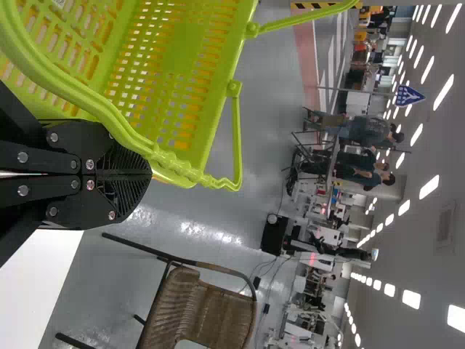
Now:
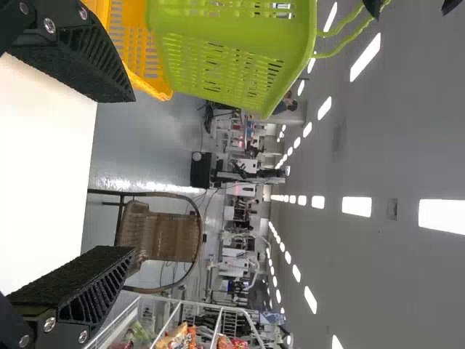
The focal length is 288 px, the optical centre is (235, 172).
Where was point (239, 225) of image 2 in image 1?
[309, 299]
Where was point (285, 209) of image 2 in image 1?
[366, 294]
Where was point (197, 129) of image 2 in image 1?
[278, 190]
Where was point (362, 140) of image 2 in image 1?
out of view
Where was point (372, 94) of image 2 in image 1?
out of view
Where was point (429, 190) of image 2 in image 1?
out of view
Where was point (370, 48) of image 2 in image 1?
out of view
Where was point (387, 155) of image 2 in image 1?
out of view
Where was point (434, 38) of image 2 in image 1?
out of view
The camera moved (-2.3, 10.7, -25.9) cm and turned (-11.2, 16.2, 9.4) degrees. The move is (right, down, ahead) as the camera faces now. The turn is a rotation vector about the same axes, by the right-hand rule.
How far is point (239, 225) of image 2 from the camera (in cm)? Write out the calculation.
In image 1: (309, 299)
Lens distortion: small
Without the rotation = (309, 299) rotated by (11.2, -16.2, -9.4) degrees = (238, 227)
Disparity in y = 227 - 225 = 2 px, too small to triangulate
Depth ~ 882.6 cm
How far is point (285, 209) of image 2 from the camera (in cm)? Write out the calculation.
In image 1: (366, 294)
Lens distortion: small
Without the rotation = (366, 294) rotated by (11.2, -16.2, -9.4) degrees = (284, 211)
Disparity in y = 211 - 209 = 2 px, too small to triangulate
Depth ~ 921.7 cm
